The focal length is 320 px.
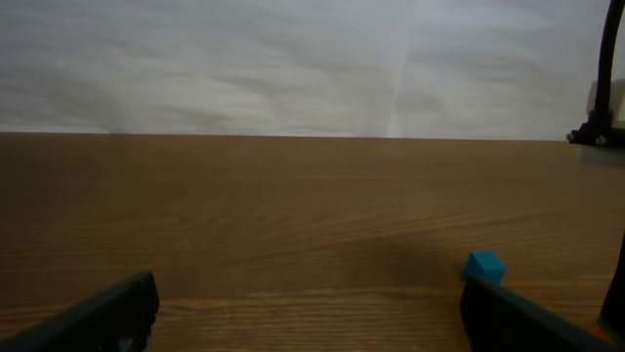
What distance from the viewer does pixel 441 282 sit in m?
0.327

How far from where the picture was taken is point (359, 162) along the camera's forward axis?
0.554 m

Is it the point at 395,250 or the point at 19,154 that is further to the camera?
the point at 19,154

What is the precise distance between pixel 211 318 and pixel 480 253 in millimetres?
279

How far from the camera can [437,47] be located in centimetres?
58.1

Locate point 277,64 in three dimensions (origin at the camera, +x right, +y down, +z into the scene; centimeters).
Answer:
(-4.9, -20.1, 56.4)

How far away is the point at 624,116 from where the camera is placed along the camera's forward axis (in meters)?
0.183

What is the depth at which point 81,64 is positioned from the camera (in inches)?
20.38

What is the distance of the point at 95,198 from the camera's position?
41.3cm

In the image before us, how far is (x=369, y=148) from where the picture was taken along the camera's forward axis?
608 mm

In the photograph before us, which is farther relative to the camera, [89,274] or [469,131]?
[469,131]

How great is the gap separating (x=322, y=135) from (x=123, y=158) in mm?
361

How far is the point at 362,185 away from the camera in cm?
48.7

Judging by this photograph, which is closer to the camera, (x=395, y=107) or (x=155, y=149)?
(x=155, y=149)

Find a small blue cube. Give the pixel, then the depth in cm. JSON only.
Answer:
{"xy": [484, 265], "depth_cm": 32.2}

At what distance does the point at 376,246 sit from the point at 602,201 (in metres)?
0.402

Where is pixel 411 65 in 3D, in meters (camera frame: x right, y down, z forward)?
(0.199, -0.210, 0.593)

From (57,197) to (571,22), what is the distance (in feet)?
2.936
